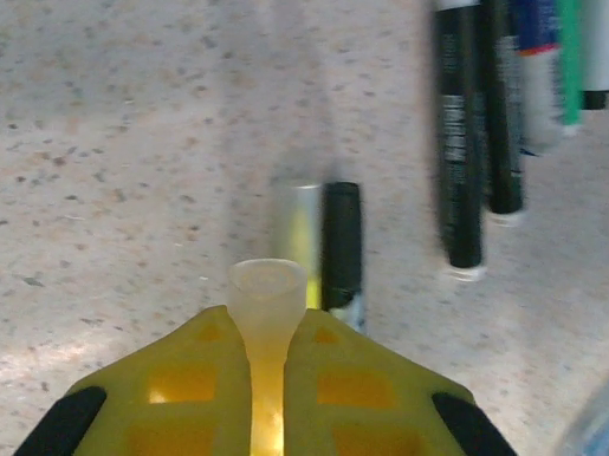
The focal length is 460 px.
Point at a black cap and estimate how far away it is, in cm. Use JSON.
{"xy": [343, 216], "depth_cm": 16.7}
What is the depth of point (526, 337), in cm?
24.3
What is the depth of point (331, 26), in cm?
16.2
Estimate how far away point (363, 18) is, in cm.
16.6
